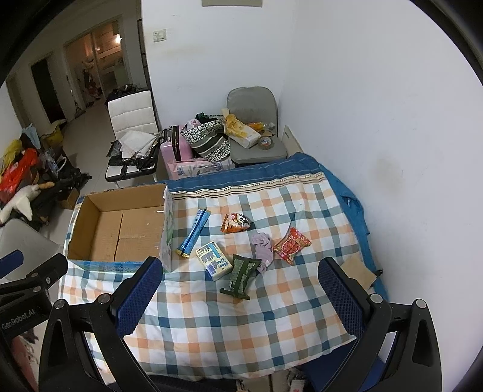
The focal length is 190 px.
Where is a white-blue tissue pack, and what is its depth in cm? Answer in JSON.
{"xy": [213, 264], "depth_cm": 45.6}
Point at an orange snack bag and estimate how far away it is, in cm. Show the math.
Pixel: (236, 222)
Edges: (222, 224), (249, 221)
Apparent span = sqrt((249 - 222)^2 + (224 - 221)^2) = 27 px
True span ≈ 8.1 cm
Distance from the camera = focal length * true span / apparent span = 190 * 8.1 / 27 = 57.0 cm
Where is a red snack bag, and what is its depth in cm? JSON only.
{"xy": [292, 245], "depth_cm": 52.8}
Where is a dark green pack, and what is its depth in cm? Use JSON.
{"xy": [241, 276], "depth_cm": 44.0}
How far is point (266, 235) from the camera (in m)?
0.537
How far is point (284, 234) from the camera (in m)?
0.551
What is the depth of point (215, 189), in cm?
64.8
